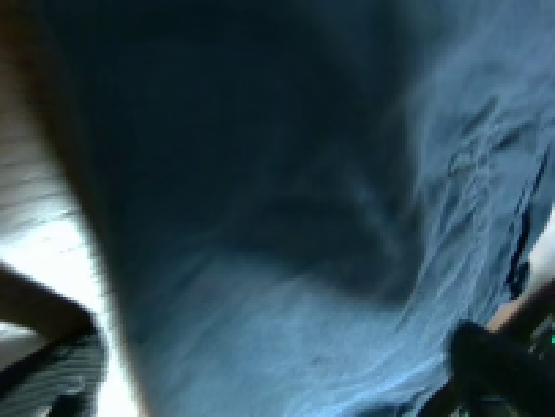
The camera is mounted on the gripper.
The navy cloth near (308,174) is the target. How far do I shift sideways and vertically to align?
right 11 mm, then up 30 mm
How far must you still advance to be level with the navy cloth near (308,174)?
41 mm
